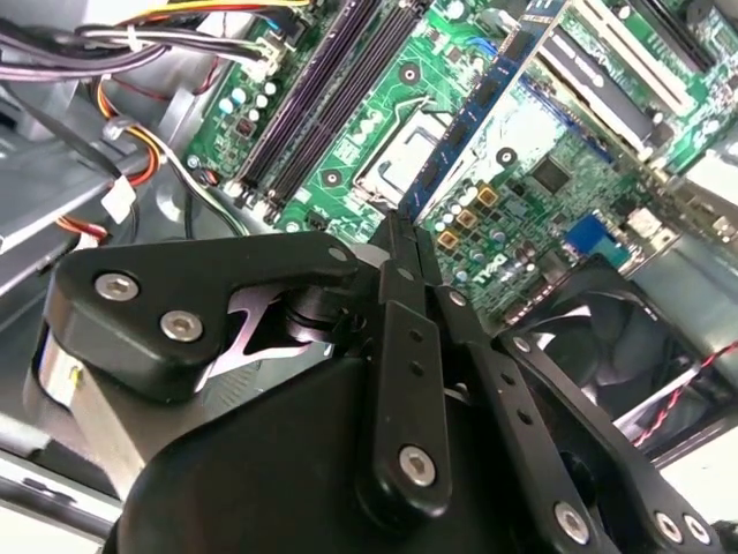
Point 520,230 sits 29.6 centimeters from the camera.
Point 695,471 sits 17.2 centimeters from the camera.
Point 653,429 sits 17.3 centimeters from the camera.
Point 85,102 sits 26.6 centimeters from the camera.
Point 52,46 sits 18.6 centimeters from the camera.
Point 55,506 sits 20.0 centimeters from the camera.
